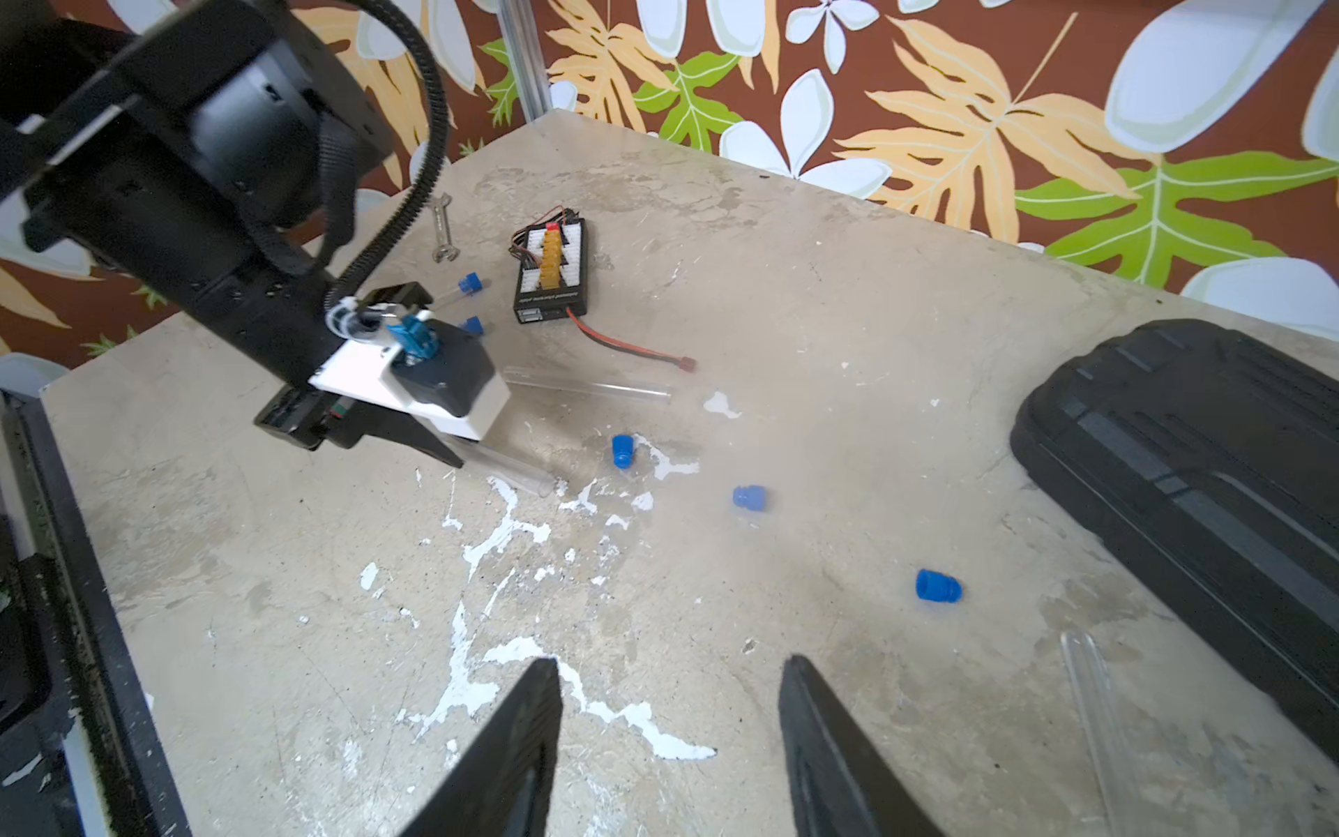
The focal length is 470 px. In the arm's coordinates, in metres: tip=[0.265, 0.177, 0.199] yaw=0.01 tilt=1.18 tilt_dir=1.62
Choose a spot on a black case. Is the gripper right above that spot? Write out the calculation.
Black case: at (1196, 492)
Spot straight below the gripper: (699, 784)
Gap right in the picture: about 0.253 m
Gap up in the picture: about 0.103 m
Picture right, in the arm's axes = (cos(yaw), sin(yaw)) = (cos(0.01), sin(0.01)) = (1.000, 0.010)
Picture up, in the arm's axes = (-sin(yaw), cos(yaw)) = (-0.010, 1.000)
Move = gap right * picture right + gap up * picture up = 0.253 * (1.000, 0.010) + 0.103 * (-0.010, 1.000) = (0.252, 0.106) m
New position = tip + move = (0.265, 0.177) + (0.252, 0.106) = (0.517, 0.283) m
Distance to move = sqrt(0.252^2 + 0.106^2) = 0.273 m
Lined up (within 0.02 m)? 0.273 >= 0.02, so no
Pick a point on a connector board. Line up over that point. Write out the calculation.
Connector board: at (553, 275)
Spot straight below the gripper: (699, 784)
Gap right in the picture: about -0.127 m
Gap up in the picture: about 0.372 m
Picture right, in the arm's axes = (cos(yaw), sin(yaw)) = (cos(0.01), sin(0.01)) = (1.000, 0.010)
Picture up, in the arm's axes = (-sin(yaw), cos(yaw)) = (-0.010, 1.000)
Move = gap right * picture right + gap up * picture up = -0.127 * (1.000, 0.010) + 0.372 * (-0.010, 1.000) = (-0.131, 0.371) m
New position = tip + move = (0.265, 0.177) + (-0.131, 0.371) = (0.134, 0.548) m
Distance to move = sqrt((-0.131)^2 + 0.371^2) = 0.393 m
Lined up to begin with (within 0.02 m)? 0.393 >= 0.02, so no
